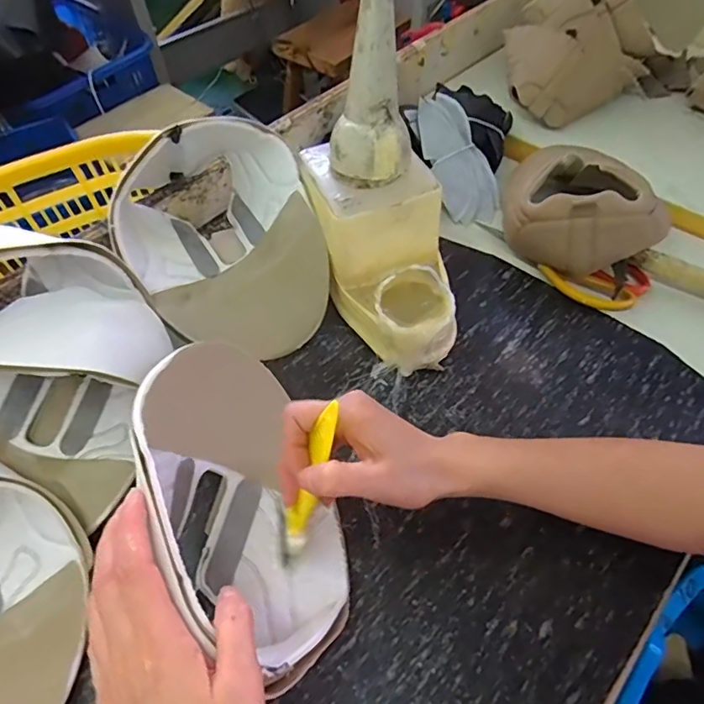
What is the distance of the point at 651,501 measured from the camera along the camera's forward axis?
0.32 meters

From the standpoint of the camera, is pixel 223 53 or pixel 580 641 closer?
pixel 580 641

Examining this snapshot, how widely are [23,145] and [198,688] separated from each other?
1361 mm

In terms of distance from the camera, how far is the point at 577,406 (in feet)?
1.45

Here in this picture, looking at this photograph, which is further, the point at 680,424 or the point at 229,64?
the point at 229,64

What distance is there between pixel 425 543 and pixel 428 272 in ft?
0.74

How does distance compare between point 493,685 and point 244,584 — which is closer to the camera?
point 493,685

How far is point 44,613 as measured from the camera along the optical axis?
34.6 cm

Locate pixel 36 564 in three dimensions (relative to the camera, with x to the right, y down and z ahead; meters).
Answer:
(-0.222, 0.150, 0.361)

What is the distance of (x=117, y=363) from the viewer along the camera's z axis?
1.234ft

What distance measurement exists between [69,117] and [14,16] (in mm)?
220

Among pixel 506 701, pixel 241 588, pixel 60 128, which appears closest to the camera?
pixel 506 701

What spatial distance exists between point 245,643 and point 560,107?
67.6 centimetres

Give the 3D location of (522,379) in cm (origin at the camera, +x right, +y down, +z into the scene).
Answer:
(15.3, 2.5, 46.2)

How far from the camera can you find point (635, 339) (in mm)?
483

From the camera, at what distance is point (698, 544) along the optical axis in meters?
0.32

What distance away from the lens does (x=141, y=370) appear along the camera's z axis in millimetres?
378

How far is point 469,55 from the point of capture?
745 mm

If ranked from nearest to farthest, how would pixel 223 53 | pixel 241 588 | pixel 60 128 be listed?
1. pixel 241 588
2. pixel 60 128
3. pixel 223 53

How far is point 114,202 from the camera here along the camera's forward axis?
43.4 cm

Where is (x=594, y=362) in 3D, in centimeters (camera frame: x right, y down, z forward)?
(22.1, 1.0, 46.8)

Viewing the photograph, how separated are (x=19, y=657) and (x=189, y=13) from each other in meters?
2.37

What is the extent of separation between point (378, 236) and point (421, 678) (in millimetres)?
333
